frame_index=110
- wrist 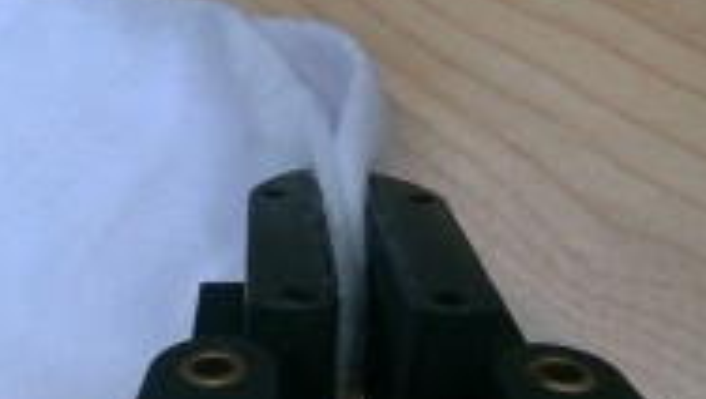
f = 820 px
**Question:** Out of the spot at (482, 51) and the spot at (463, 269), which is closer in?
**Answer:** spot at (463, 269)

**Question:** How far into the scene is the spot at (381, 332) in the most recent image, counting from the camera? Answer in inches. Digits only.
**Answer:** 3.5

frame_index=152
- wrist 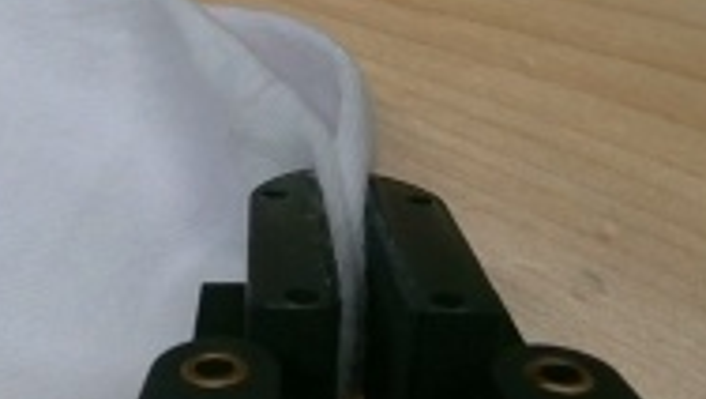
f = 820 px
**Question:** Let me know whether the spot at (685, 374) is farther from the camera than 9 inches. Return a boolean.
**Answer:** false

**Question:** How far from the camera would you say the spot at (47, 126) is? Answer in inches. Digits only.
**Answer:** 5.0

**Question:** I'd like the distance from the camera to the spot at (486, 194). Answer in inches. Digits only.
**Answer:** 5.3

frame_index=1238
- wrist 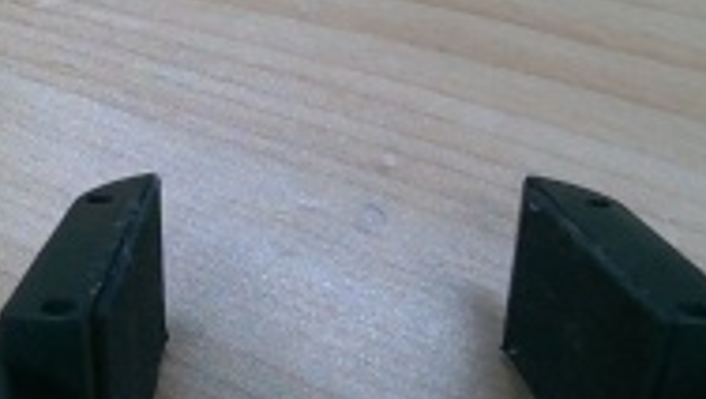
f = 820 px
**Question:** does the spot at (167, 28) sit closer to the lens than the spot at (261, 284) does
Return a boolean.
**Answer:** false

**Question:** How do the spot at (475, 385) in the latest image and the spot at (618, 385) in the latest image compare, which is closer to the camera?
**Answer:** spot at (618, 385) in the latest image

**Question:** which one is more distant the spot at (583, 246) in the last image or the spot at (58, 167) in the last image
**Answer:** spot at (58, 167) in the last image

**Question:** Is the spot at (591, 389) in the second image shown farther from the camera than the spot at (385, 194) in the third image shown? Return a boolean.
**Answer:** false

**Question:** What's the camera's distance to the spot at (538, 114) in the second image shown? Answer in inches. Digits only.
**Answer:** 5.6

